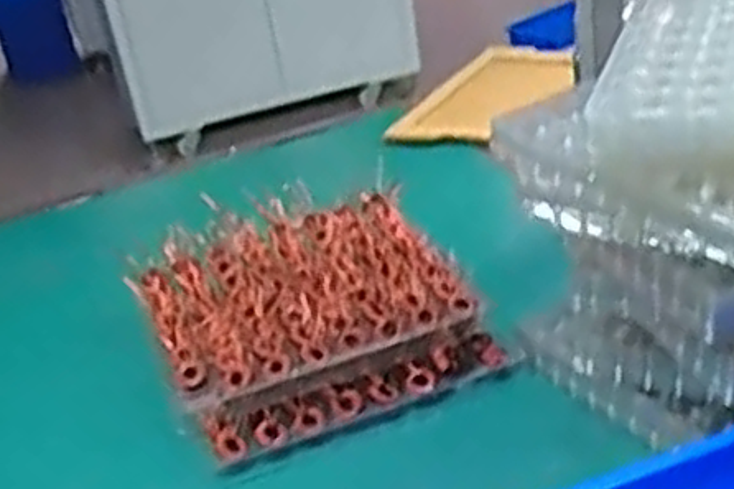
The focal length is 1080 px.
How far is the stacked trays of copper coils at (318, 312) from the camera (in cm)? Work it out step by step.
Edges: (169, 378), (454, 261)
True span ≈ 29.2 cm
Span in pixels = √((454 − 169)² + (378 − 261)²) = 308 px
Distance from the camera = focal length × true span / span in pixels = 1080 × 29.2 / 308 = 102.4 cm
